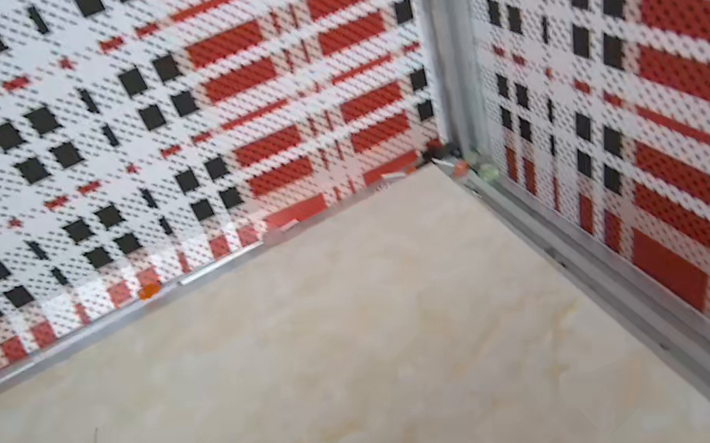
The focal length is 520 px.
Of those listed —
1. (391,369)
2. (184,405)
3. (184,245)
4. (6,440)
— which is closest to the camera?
(391,369)

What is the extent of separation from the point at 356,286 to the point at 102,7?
301mm

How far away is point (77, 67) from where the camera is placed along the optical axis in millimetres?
450

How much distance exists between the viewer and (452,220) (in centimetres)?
47.8

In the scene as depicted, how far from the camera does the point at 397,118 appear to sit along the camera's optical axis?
1.882 ft

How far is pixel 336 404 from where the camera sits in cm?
36.7

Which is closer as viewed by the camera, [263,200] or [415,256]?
[415,256]

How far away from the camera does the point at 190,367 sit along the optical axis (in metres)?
0.44

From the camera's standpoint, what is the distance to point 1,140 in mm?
457

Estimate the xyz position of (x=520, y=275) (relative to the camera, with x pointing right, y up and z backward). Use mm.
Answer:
(131, -39, -405)

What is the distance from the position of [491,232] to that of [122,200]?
357mm

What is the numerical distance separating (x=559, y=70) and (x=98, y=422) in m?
0.46

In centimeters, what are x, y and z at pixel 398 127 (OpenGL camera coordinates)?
(4.9, 9.8, -57.8)

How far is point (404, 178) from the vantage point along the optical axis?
21.59 inches

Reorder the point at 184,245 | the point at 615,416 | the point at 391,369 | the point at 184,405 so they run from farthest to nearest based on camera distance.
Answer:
the point at 184,245 → the point at 184,405 → the point at 391,369 → the point at 615,416

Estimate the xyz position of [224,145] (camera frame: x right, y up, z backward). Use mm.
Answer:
(-131, 72, -533)

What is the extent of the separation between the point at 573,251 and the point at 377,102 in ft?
0.81

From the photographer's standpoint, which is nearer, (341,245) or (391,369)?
(391,369)

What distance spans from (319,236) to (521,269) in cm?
20.1

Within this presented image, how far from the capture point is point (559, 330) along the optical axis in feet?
1.17

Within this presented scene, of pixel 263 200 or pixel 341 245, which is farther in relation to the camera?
pixel 263 200

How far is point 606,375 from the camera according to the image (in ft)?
1.06

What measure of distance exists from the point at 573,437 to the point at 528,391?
0.04 metres
